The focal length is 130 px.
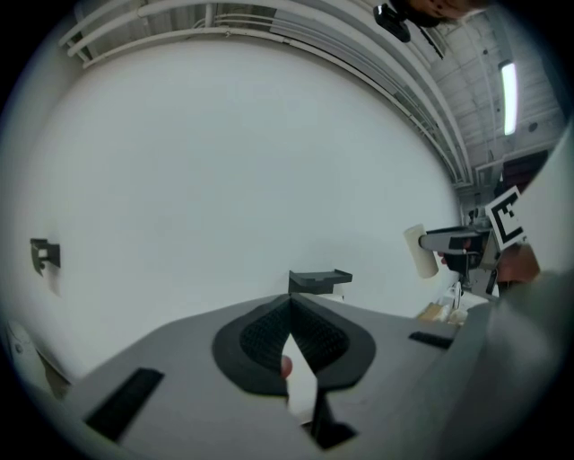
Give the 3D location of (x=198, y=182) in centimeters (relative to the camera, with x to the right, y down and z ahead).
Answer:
(-24.5, -12.1, 31.6)

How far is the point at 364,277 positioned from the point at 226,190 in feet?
1.890

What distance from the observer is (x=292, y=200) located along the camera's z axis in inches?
15.82

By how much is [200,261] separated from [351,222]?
500mm

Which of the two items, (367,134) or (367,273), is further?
(367,134)

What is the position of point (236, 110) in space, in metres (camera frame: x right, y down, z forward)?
(-0.182, -0.403, 0.363)

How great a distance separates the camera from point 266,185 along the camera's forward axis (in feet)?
1.244

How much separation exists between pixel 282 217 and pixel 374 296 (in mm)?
530

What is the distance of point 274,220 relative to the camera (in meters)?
0.380

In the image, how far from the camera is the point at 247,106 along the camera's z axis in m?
0.377

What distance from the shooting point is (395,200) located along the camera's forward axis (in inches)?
23.76

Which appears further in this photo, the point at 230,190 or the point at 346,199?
the point at 346,199

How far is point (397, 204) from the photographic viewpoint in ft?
2.005

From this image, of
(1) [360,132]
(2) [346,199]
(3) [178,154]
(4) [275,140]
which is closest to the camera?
(3) [178,154]

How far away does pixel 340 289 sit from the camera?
44.1 cm

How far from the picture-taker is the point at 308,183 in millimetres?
425

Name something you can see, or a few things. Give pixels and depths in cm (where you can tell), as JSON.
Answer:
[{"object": "tube", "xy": [418, 252]}, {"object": "holder", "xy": [320, 280], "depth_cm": 32.2}]

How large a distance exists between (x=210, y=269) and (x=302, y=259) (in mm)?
261
